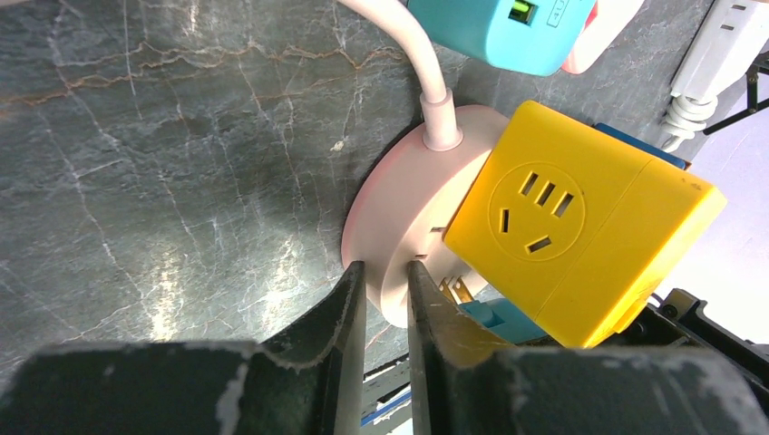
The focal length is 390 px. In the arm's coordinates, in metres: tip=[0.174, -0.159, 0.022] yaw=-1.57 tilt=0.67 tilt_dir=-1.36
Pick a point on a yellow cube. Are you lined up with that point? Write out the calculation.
Yellow cube: pixel (580, 227)
Where the gripper would land, going straight down: (385, 267)
Gap right in the image ~ 0.036 m
Gap up in the image ~ 0.036 m
Image right, in the arm's axes = (cos(yaw), sin(yaw)) = (cos(-1.57), sin(-1.57)) = (0.001, -1.000)
Image up, in the arm's axes = (-sin(yaw), cos(yaw)) = (1.000, 0.001)
Move = gap right * image right + gap up * image up = 0.036 * (0.001, -1.000) + 0.036 * (1.000, 0.001) = (0.036, -0.036) m
Target = tip + move = (0.174, -0.159) + (0.036, -0.036) = (0.210, -0.195) m
Length of the move = sqrt(0.036**2 + (-0.036)**2) = 0.051 m
Lined up (within 0.02 m)? 0.051 >= 0.02, so no
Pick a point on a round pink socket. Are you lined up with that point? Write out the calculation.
Round pink socket: pixel (399, 227)
Where the gripper would land, going straight down: (385, 267)
Gap right in the image ~ 0.005 m
Gap up in the image ~ 0.022 m
Image right, in the arm's axes = (cos(yaw), sin(yaw)) = (cos(-1.57), sin(-1.57)) = (0.001, -1.000)
Image up, in the arm's axes = (-sin(yaw), cos(yaw)) = (1.000, 0.001)
Move = gap right * image right + gap up * image up = 0.005 * (0.001, -1.000) + 0.022 * (1.000, 0.001) = (0.022, -0.005) m
Target = tip + move = (0.174, -0.159) + (0.022, -0.005) = (0.196, -0.164) m
Length of the move = sqrt(0.022**2 + (-0.005)**2) = 0.023 m
Lined up (within 0.02 m)? 0.023 >= 0.02, so no
